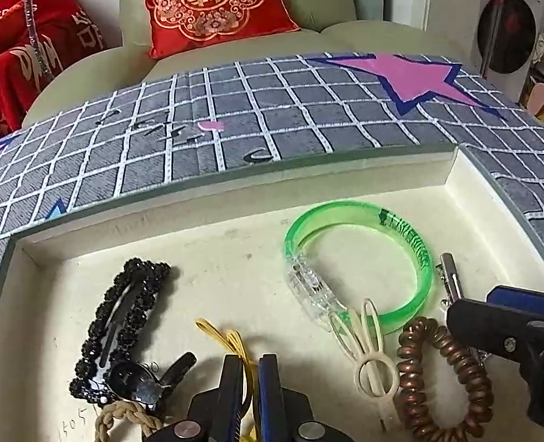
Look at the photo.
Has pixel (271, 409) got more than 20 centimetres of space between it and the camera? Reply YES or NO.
NO
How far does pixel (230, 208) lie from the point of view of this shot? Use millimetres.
191
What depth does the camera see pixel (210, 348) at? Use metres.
0.142
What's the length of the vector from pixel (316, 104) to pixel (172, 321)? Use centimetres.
23.8
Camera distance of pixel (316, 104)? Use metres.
0.302
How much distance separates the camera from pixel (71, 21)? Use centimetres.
100.1
